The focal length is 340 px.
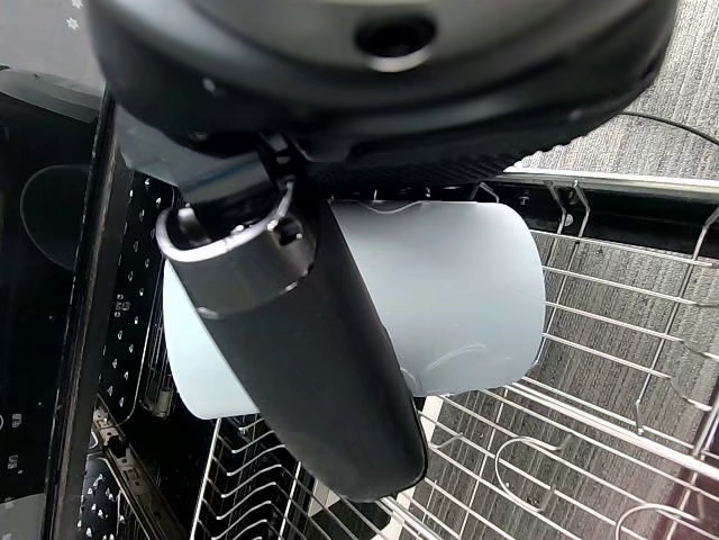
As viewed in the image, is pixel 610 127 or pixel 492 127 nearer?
pixel 492 127

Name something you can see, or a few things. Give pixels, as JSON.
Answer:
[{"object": "pale grey cup", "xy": [451, 298]}]

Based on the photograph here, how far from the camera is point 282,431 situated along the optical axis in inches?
2.93

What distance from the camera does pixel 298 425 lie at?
0.07m

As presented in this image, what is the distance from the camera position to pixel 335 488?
0.286 ft

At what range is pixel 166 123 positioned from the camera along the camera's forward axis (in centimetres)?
4.7

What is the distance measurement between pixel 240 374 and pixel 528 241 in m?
0.10

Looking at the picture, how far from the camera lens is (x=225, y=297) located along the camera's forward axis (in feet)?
0.18

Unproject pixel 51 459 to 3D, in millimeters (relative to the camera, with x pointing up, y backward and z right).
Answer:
(-107, -200, -184)

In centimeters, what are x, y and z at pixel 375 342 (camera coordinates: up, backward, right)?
(-1.3, -7.2, 0.4)

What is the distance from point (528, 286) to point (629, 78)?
2.89 inches

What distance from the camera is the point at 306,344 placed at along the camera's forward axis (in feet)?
0.21

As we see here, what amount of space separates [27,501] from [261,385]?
0.804 ft

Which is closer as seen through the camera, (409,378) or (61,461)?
(409,378)

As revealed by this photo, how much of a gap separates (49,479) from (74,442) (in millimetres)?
24

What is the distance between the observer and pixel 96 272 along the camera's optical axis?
0.19 metres

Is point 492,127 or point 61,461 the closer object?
point 492,127

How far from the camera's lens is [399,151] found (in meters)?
0.05
